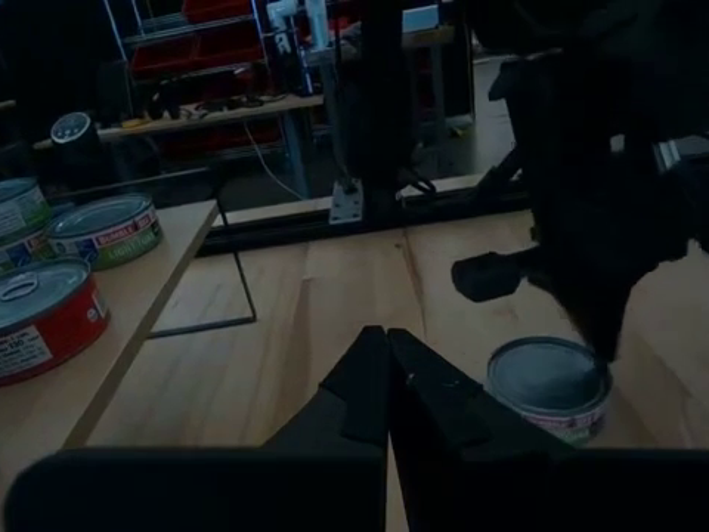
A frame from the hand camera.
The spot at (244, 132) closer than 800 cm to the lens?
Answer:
Yes
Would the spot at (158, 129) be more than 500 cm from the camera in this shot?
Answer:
No
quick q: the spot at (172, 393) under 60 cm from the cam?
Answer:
Yes
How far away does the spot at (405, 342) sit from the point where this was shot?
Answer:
9.7 cm
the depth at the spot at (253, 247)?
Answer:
71.5 cm
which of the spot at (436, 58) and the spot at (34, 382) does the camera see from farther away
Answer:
The spot at (436, 58)
